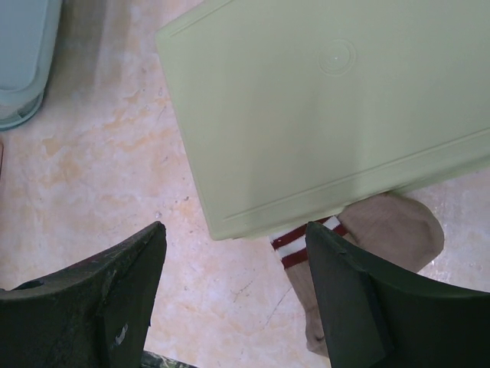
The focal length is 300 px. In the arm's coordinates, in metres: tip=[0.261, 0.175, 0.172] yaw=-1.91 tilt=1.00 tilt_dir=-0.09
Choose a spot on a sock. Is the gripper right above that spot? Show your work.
Sock: pixel (288, 243)
Going straight down, the gripper lands at: (275, 221)
Gap right in the picture: about -0.009 m, ignoring height (the point only appears right of the landing spot because of the viewpoint)
Gap up in the picture: about -0.023 m
Picture right, in the arm's axes = (cos(yaw), sin(yaw)) = (cos(-1.91), sin(-1.91)) = (-0.333, -0.943)
Picture up, in the arm's axes = (-sin(yaw), cos(yaw)) = (0.943, -0.333)
Move = gap right * picture right + gap up * picture up = -0.009 * (-0.333, -0.943) + (-0.023) * (0.943, -0.333) = (-0.019, 0.016) m
Target = tip + move = (0.261, 0.175) + (-0.019, 0.016) = (0.242, 0.191) m
Distance to move = sqrt((-0.019)^2 + 0.016^2) = 0.025 m
Lined up (within 0.02 m)? 0.025 >= 0.02, so no
